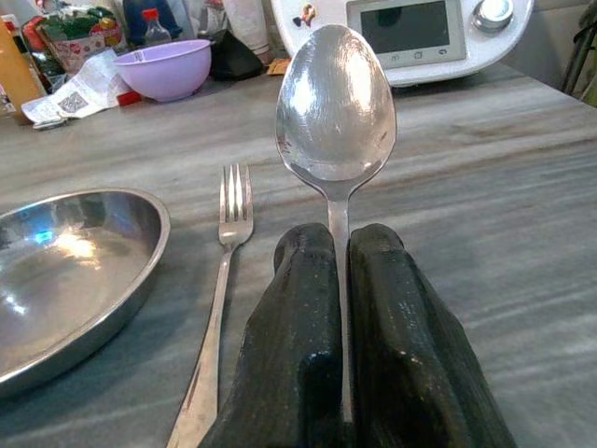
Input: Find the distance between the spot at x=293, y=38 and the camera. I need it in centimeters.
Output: 43.5
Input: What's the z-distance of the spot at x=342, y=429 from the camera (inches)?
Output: 2.7
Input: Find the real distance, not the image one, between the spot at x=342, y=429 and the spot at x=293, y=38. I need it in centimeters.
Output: 44.2
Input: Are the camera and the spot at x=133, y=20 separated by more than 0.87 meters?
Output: no
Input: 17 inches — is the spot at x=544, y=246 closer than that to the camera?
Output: yes
